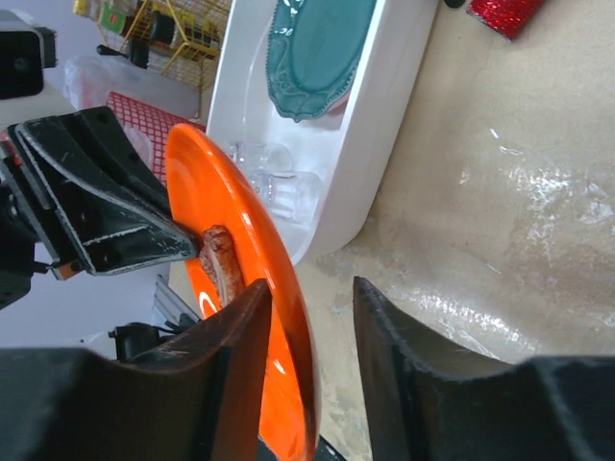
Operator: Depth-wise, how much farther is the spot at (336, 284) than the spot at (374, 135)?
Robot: 4 inches
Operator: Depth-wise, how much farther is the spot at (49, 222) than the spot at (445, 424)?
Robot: 7 inches
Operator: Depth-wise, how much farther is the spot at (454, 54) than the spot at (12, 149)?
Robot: 3 inches
